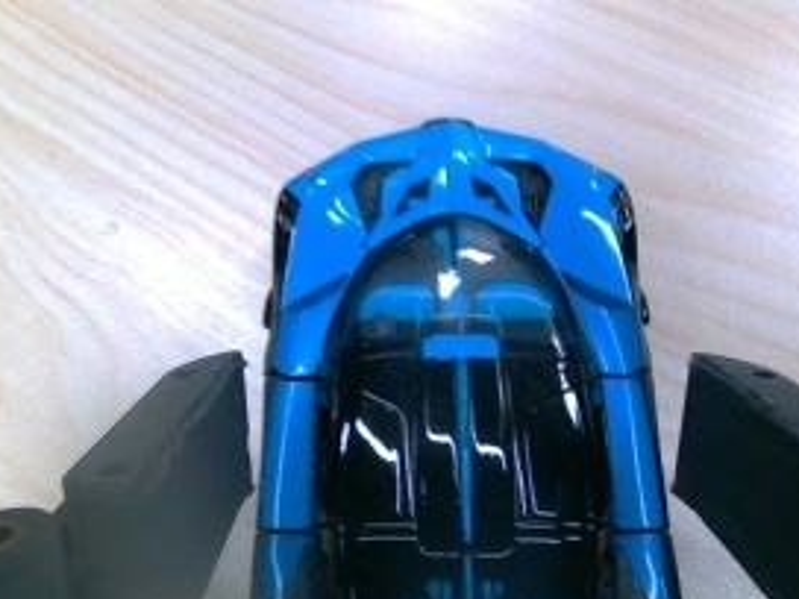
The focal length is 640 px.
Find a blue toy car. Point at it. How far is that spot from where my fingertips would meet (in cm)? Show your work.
Where the fingertips would meet: at (458, 389), depth ≈ 11.2 cm
Blue toy car: at (465, 571), depth ≈ 7.4 cm
Ahead = object depth - fingertip depth = 7.4 - 11.2 = -3.8 cm
Right of the fingertips ≈ -0.2 cm
Down from the fingertips ≈ 1.9 cm
Straight-line distance = √(ahead² + right² + down²) = √((-3.8)² + (-0.2)² + 1.9²) = 4.3 cm
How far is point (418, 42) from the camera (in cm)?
16.9
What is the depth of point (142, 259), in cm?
14.5
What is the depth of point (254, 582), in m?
0.078
